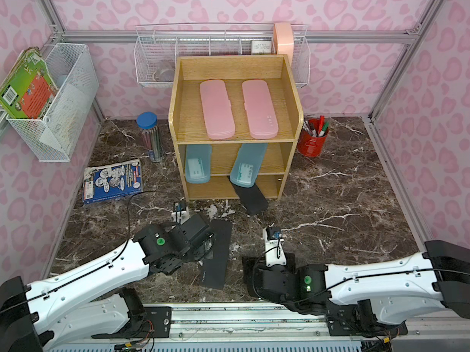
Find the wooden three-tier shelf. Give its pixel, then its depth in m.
(236, 122), 0.777 m
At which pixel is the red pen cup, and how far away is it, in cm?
(311, 137), 103.3 cm
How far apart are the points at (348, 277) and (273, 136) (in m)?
0.355
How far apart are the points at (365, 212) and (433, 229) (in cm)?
22.9
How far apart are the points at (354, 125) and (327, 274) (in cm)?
81.2
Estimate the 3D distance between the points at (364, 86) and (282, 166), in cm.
58.4
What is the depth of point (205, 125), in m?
0.744
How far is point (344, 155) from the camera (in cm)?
110.7
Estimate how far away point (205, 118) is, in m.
0.764
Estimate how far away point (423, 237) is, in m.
0.925
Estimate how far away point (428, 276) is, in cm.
44.1
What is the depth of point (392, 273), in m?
0.477
